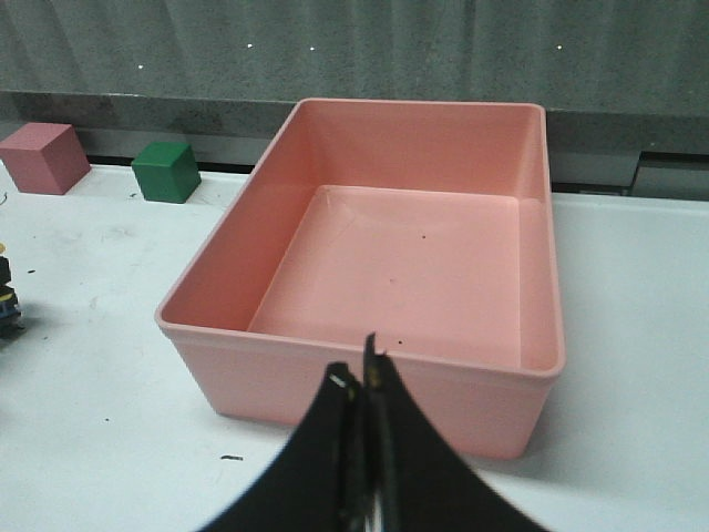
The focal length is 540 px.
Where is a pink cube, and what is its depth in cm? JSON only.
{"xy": [42, 155], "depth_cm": 60.9}
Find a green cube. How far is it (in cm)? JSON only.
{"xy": [166, 171], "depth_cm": 58.7}
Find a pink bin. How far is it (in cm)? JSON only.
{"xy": [392, 218], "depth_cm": 56.0}
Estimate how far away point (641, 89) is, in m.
0.543
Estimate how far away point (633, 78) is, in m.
0.562
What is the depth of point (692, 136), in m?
0.505
